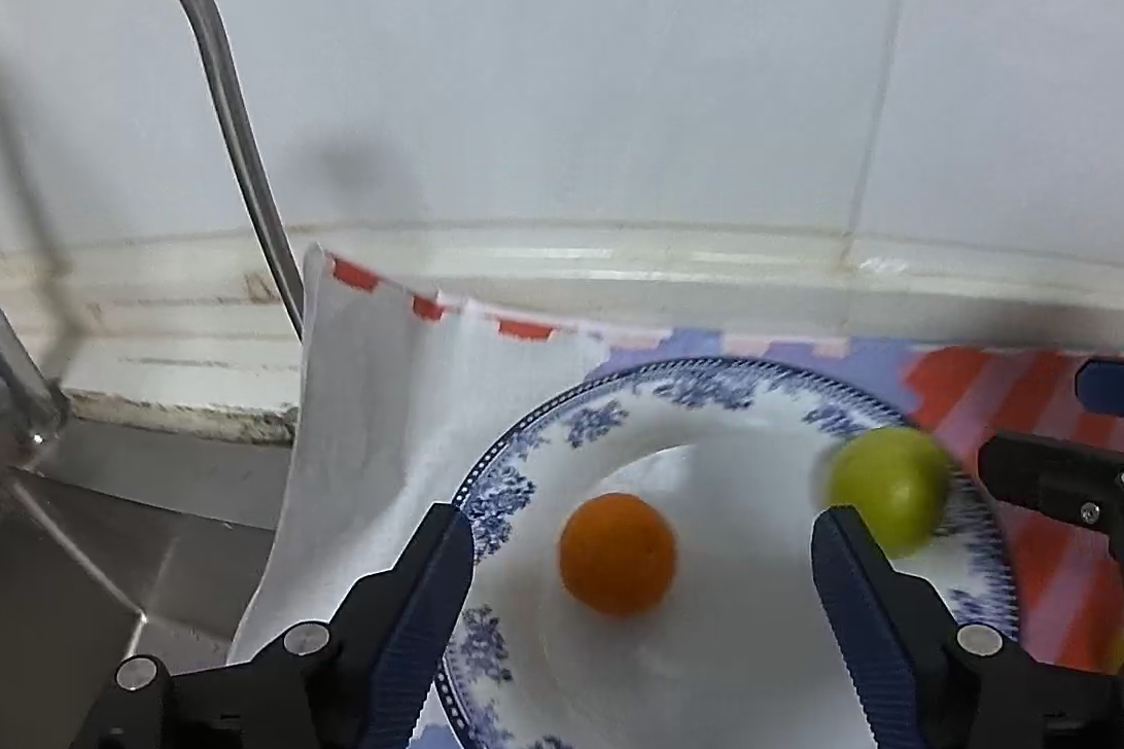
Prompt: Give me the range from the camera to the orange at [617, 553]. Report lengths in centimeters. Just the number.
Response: 19.3

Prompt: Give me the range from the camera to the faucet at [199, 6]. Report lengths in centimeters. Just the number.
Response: 12.3

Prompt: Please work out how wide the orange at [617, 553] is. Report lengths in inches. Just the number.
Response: 1.5

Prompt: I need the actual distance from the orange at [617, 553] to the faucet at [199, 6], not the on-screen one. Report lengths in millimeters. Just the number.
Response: 208

